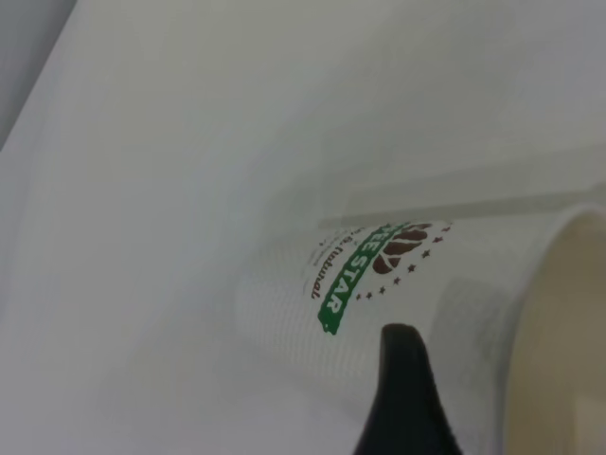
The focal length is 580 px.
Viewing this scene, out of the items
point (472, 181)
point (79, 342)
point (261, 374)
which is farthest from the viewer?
point (79, 342)

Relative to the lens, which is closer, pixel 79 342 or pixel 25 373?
pixel 79 342

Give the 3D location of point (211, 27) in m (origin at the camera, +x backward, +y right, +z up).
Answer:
(-0.294, -0.049, 0.105)

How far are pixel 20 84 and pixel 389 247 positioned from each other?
33.7cm

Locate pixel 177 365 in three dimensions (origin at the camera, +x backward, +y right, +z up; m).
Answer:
(-0.360, -0.081, -0.081)

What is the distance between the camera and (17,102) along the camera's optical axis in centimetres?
41.1

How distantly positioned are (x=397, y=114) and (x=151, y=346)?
227 mm

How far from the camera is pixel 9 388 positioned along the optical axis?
511 millimetres

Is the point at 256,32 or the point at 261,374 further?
the point at 261,374

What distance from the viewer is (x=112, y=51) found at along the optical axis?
346 millimetres

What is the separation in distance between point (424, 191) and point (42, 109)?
0.954ft

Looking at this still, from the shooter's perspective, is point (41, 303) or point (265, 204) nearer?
point (265, 204)

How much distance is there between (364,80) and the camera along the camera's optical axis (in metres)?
0.247

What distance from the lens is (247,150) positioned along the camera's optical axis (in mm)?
295

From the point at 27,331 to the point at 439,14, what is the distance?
405 mm

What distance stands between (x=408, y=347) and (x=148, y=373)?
30.4 centimetres

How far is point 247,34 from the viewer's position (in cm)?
28.1

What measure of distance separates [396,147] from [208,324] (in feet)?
0.523

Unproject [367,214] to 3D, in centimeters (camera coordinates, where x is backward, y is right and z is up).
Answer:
(-25.7, 2.6, 0.9)

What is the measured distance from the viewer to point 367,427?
0.086m

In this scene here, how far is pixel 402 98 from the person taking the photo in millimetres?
237

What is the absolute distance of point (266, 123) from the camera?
283 millimetres

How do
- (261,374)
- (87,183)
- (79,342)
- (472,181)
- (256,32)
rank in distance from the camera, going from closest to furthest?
1. (472,181)
2. (256,32)
3. (261,374)
4. (87,183)
5. (79,342)
